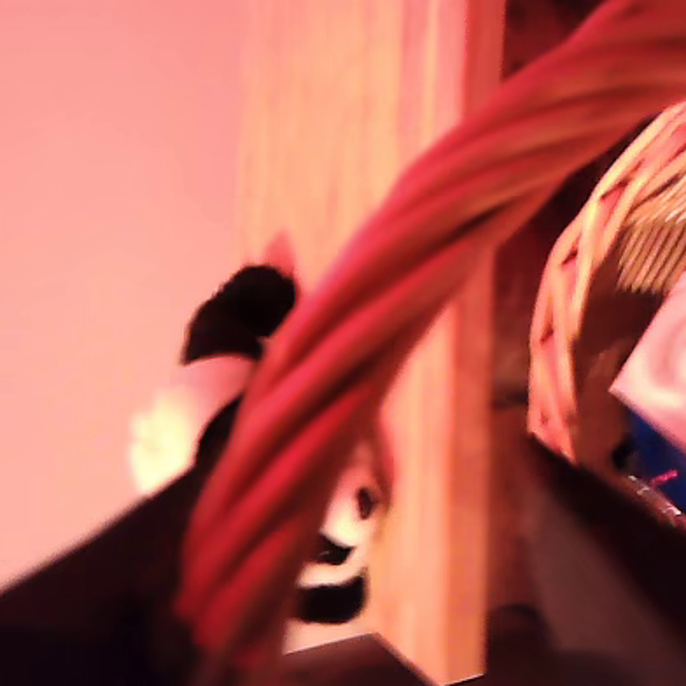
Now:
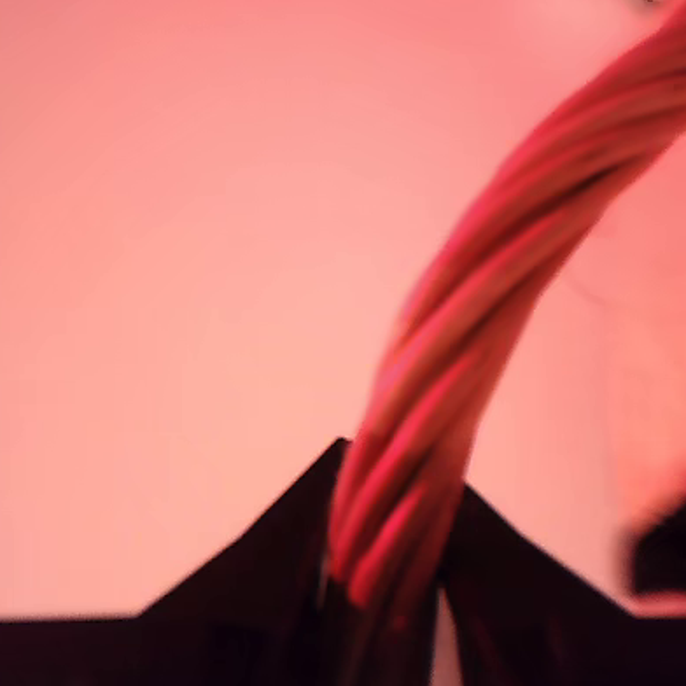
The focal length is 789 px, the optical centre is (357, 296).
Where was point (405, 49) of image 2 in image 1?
out of view
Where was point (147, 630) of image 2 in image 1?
on the gripper
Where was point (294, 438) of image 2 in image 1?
out of view
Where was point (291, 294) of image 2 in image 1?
out of view
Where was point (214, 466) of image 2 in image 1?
out of view
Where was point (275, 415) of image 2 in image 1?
out of view
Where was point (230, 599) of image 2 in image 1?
on the gripper
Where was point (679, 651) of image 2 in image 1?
on the gripper
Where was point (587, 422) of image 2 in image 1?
[218, 194]
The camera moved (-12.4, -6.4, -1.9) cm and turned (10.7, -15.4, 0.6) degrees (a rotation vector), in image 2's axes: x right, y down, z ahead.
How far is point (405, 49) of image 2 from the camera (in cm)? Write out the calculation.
Match in image 1: out of view, so can't triangulate
Depth ≈ 72.3 cm
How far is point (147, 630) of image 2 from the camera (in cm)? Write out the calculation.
Match in image 1: it moves with the camera, so can't triangulate
Depth ≈ 5.8 cm
